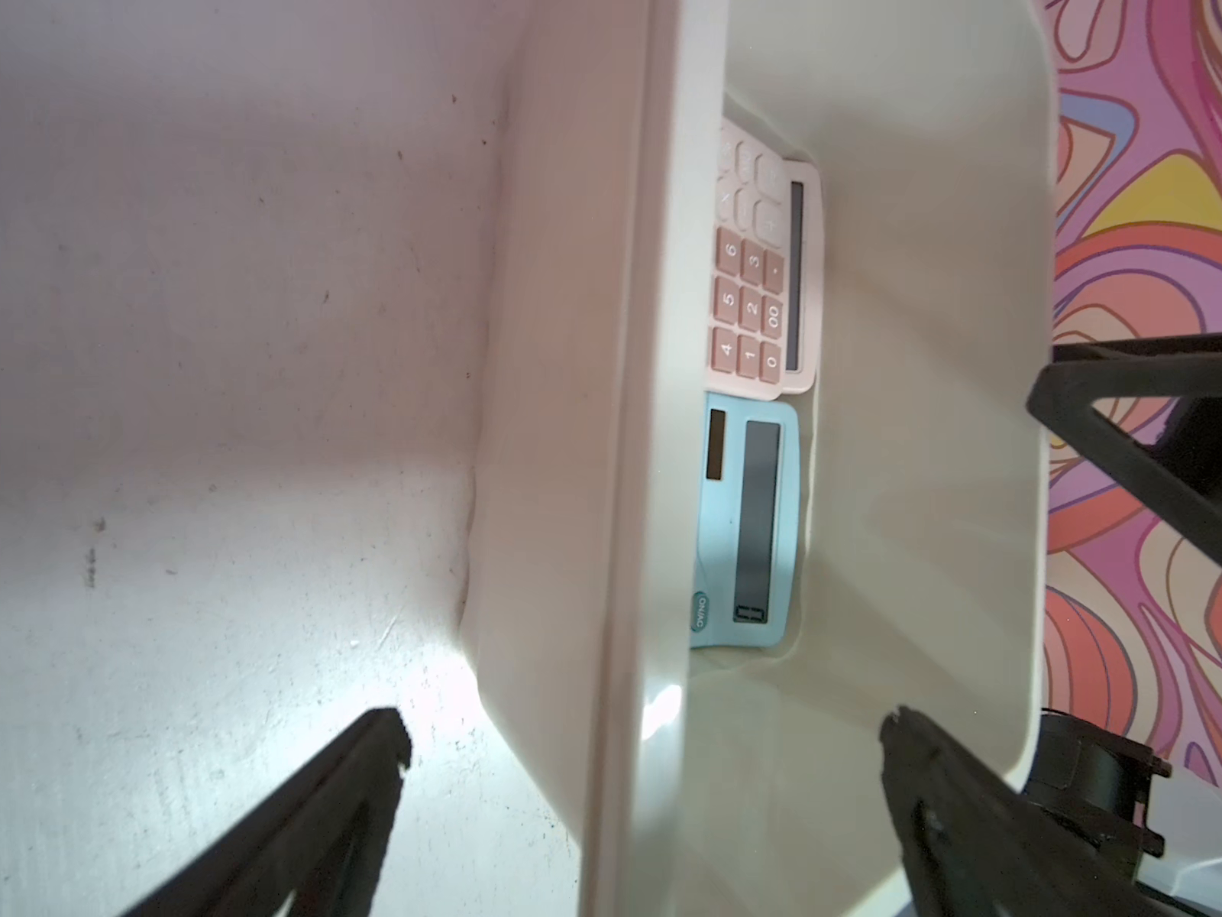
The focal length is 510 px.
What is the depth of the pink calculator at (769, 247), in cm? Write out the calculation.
Real span ~ 11.5 cm
Endpoints: (758, 399), (776, 154)
Span in the image = sqrt((776 - 758)**2 + (399 - 154)**2) = 246 px
Distance = focal length * real span / span in the image = 510 * 11.5 / 246 = 23.8 cm
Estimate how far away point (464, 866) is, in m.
0.207
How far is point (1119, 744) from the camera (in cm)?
35.4
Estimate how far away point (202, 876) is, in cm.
6.1
